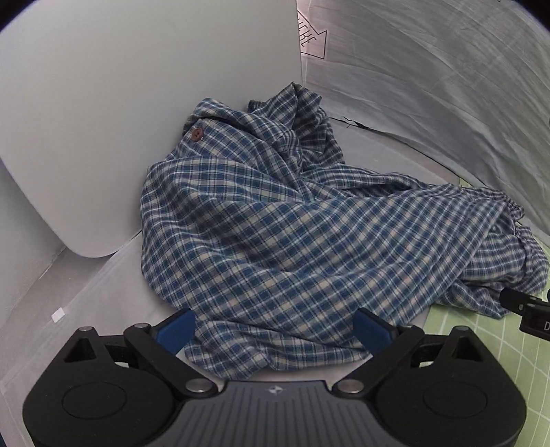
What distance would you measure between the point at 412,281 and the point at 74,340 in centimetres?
18.4

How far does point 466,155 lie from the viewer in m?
0.265

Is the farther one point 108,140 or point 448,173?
point 448,173

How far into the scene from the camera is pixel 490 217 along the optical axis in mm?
157

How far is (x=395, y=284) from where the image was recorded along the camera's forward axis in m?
0.149

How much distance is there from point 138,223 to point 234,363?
0.171 m

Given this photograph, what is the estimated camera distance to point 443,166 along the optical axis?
0.270m

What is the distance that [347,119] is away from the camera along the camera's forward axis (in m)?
0.313

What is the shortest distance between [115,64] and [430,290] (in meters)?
0.289

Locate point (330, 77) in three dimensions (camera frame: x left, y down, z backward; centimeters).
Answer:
(-8.2, -25.8, -31.0)

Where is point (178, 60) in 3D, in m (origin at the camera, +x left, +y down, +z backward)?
(0.088, -0.175, -0.175)

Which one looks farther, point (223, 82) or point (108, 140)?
point (223, 82)

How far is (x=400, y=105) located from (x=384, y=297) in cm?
29.3

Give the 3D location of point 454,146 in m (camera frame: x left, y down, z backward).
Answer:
(-0.248, -0.146, -0.271)

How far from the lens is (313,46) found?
0.281m

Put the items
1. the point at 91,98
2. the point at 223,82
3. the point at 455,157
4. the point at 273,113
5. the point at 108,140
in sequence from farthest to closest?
the point at 455,157 → the point at 223,82 → the point at 273,113 → the point at 108,140 → the point at 91,98

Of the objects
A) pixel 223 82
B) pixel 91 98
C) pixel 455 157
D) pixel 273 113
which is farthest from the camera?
pixel 455 157

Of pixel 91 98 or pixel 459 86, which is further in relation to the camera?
pixel 459 86

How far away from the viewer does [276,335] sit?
148 millimetres

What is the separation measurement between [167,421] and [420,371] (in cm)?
6.9

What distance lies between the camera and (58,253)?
197mm

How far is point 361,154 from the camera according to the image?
27.0cm

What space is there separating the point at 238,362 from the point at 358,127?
0.312 metres
